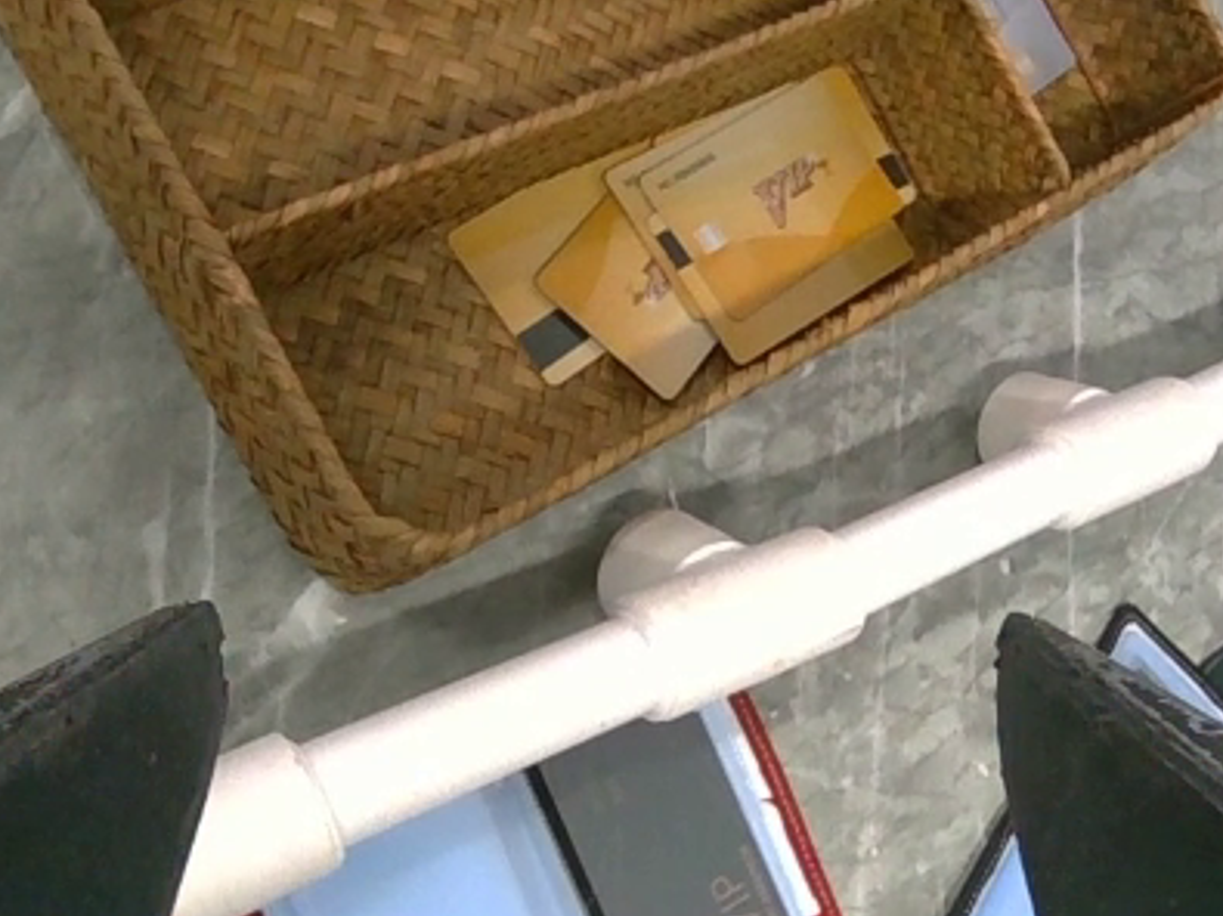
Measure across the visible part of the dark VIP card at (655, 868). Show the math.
True size ≈ 5.1 cm
Opposite edges: (585, 899), (747, 829)
Size in the image = √((747 − 585)² + (899 − 829)²) = 176 px
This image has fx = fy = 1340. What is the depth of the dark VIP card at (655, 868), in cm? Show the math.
Distance from the camera = focal length × true size ÷ size in the image = 1340 × 5.1 ÷ 176 = 38.8 cm
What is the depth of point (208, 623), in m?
0.147
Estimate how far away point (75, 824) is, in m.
0.112
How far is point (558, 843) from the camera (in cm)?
35.9
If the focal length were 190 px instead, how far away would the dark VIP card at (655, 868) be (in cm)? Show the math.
Distance from the camera = focal length × true size ÷ size in the image = 190 × 5.1 ÷ 176 = 5.5 cm
